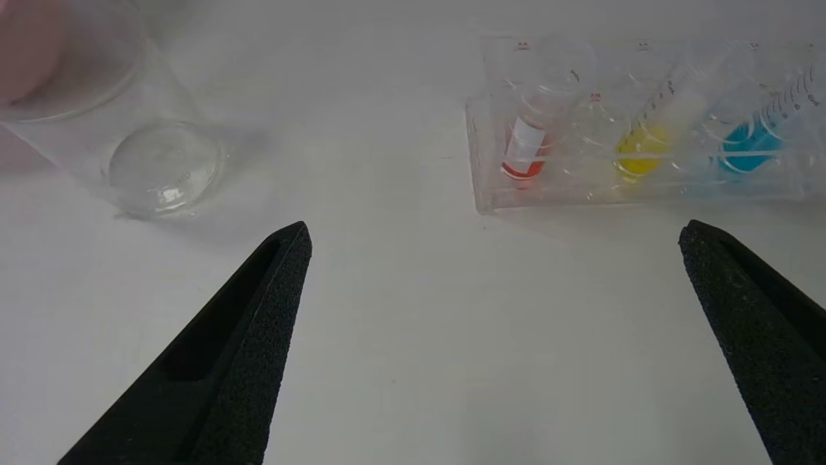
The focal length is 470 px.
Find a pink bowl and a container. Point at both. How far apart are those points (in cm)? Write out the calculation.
Pink bowl: pixel (29, 43), depth ~ 26.6 cm
Container: pixel (127, 130), depth ~ 31.0 cm
Difference in the image plane ~ 4.5 cm
Depth difference = 31.0 - 26.6 = 4.4 cm
Distance = sqrt(difference in the image plane**2 + depth difference**2) = sqrt(4.5**2 + 4.4**2) = 6.3 cm
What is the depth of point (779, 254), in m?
0.327
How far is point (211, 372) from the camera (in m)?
0.075
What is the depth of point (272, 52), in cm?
34.2
